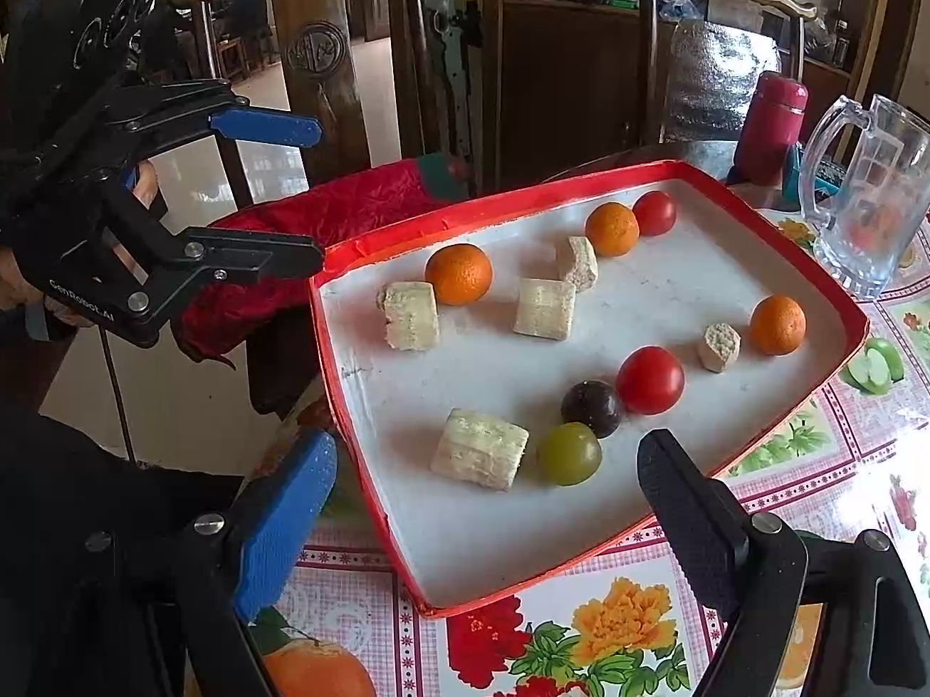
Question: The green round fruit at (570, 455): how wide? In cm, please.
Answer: Approx. 2.5 centimetres.

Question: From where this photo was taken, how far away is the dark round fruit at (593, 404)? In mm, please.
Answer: Approx. 180 millimetres.

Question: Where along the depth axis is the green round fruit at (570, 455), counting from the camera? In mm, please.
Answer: Approx. 165 millimetres.

